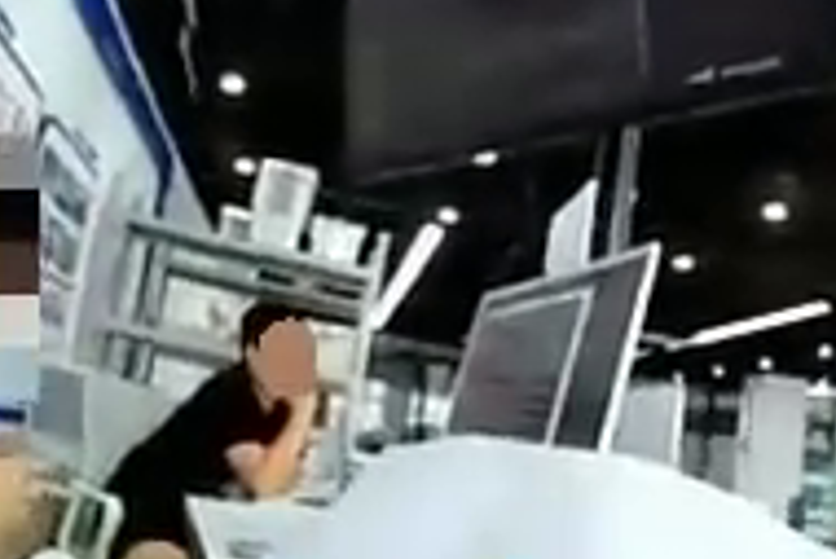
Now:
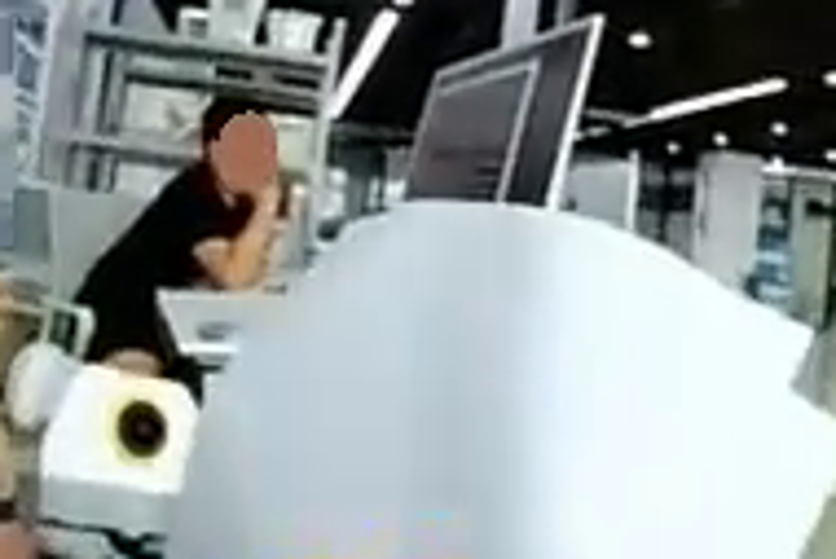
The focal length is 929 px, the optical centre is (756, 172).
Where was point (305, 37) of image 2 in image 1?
[349, 247]
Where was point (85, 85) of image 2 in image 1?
[125, 274]
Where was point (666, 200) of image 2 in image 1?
[710, 424]
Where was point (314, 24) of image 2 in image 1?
[358, 235]
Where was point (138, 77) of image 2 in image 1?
[179, 271]
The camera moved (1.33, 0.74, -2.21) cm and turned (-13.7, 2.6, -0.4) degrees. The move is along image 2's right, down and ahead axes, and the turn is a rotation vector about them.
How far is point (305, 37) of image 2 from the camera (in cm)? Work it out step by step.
Match in image 1: (349, 247)
Lens distortion: too large to triangulate
Estimated depth ≈ 444.4 cm
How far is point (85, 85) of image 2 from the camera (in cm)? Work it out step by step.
Match in image 1: (125, 274)
Lens distortion: too large to triangulate
Estimated depth ≈ 396.8 cm
